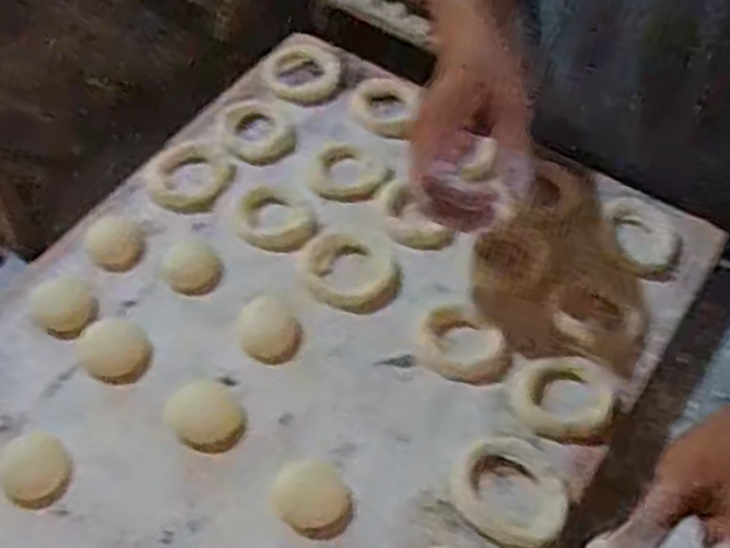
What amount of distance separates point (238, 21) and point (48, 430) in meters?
1.681

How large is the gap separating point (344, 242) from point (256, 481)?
204mm

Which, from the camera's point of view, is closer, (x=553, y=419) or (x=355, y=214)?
(x=553, y=419)

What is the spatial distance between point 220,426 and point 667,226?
0.386m

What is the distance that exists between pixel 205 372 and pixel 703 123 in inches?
16.62

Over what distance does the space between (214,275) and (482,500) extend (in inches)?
10.13

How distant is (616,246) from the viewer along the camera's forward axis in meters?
0.658

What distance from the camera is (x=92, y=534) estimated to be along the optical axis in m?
0.514

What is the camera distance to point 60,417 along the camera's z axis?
22.01 inches

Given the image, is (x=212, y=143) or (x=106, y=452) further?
(x=212, y=143)

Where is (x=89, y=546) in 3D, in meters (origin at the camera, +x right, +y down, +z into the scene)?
(-0.173, 0.171, 0.508)

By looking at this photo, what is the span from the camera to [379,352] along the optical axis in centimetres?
60.2

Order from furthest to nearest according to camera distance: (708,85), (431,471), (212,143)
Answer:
(212,143) > (708,85) > (431,471)

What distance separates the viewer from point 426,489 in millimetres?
536

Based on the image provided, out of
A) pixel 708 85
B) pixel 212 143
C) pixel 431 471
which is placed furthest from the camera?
pixel 212 143

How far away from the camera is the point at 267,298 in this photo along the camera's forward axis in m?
0.620

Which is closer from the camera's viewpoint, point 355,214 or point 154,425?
point 154,425

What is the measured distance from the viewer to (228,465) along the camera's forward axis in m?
0.541

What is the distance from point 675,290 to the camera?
646mm

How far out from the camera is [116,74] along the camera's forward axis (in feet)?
6.176

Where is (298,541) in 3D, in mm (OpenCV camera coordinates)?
(-41, 168, 512)

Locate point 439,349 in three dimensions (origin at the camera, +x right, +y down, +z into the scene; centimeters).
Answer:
(5.4, 5.5, 60.1)

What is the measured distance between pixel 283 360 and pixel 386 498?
0.126 meters
